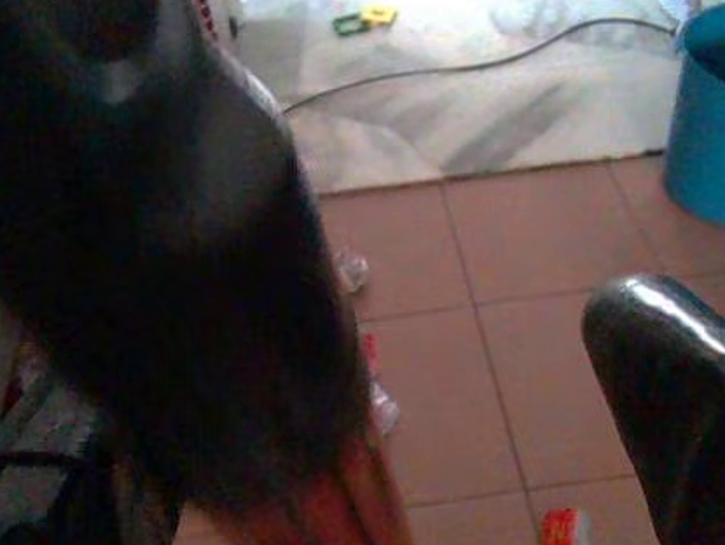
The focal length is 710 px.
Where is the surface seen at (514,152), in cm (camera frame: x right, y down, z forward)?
(25.6, -20.2, 120.6)

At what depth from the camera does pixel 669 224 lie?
1071mm

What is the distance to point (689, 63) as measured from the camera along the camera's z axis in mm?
956

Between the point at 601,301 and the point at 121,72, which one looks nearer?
the point at 121,72

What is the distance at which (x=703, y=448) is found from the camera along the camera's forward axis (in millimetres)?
72

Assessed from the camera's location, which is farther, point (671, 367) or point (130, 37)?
point (671, 367)

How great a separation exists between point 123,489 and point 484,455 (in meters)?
0.85

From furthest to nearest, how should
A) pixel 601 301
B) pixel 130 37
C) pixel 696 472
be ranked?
1. pixel 601 301
2. pixel 696 472
3. pixel 130 37

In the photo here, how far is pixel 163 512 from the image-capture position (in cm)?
7.4

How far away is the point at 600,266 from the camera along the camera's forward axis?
1.03 meters

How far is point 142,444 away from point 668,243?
1085mm

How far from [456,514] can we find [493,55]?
0.92 metres

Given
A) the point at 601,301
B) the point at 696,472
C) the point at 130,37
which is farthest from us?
the point at 601,301

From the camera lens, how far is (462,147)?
1225 millimetres

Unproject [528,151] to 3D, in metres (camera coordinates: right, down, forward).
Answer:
(0.279, -0.205, 1.206)

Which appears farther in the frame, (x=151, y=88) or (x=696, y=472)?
(x=696, y=472)

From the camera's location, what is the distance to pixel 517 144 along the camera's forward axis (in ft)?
4.00

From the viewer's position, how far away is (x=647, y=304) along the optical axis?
0.09 m

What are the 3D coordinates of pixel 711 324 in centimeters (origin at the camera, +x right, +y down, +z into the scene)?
(3.9, 0.6, 8.0)

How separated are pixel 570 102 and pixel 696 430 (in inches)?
51.00

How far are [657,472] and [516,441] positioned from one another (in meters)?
0.83

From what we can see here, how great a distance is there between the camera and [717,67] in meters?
1.07
